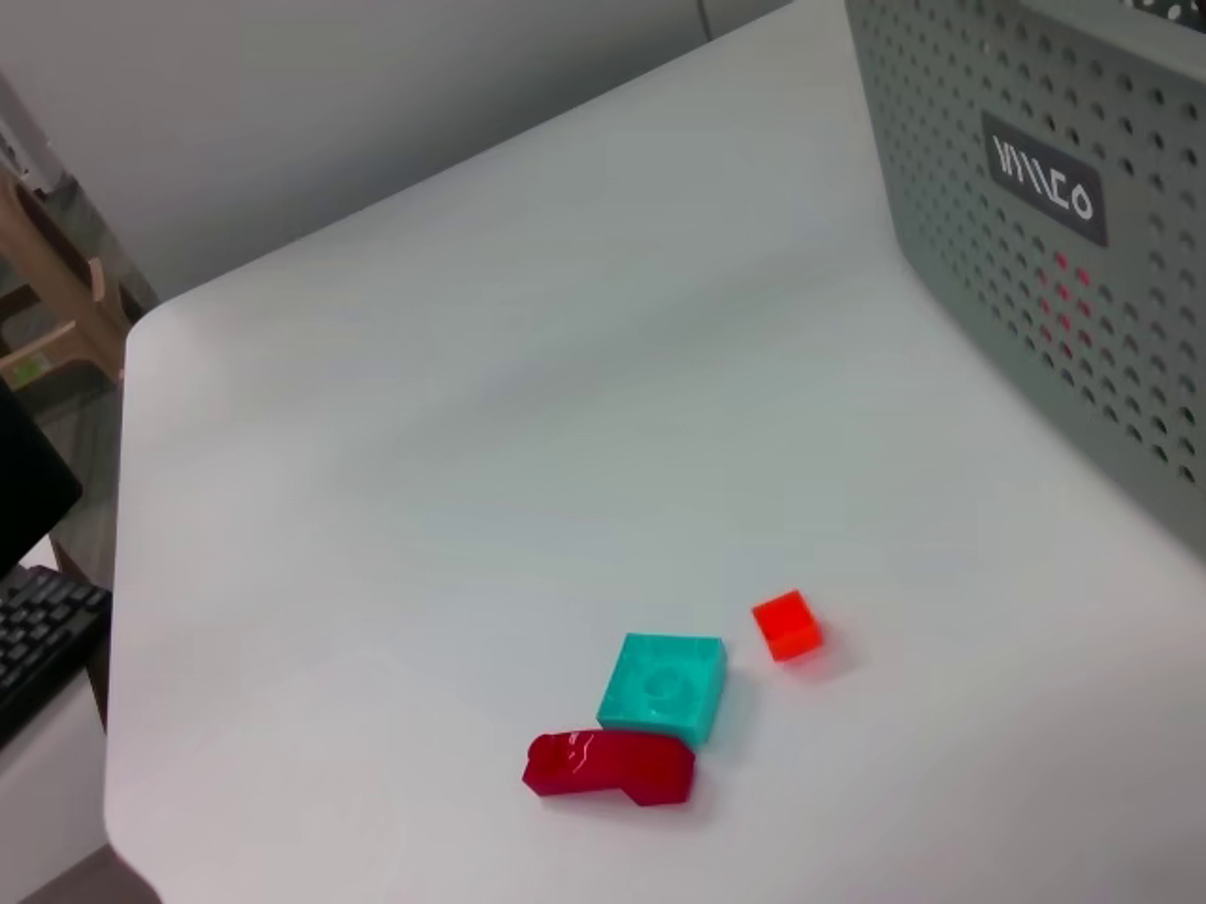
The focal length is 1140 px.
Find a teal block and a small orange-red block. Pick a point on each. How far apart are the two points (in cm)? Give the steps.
Teal block: pixel (668, 678), depth ~ 33.4 cm
Small orange-red block: pixel (784, 620), depth ~ 33.4 cm
Difference across the image ~ 3.8 cm
Depth difference = 33.4 - 33.4 = 0.0 cm
Straight-line distance = sqrt(difference across the image**2 + depth difference**2) = sqrt(3.8**2 + 0.0**2) = 3.8 cm
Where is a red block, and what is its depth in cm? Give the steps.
Pixel: (651, 767)
Edges: (606, 788), (612, 730)
Size in the image = sqrt((612 - 606)**2 + (788 - 730)**2) = 58 px
True size ~ 1.6 cm
Depth = focal length * true size / size in the image = 1140 * 1.6 / 58 = 31.4 cm
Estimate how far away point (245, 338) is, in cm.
61.2
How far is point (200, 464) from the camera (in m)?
0.533
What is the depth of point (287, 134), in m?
0.691
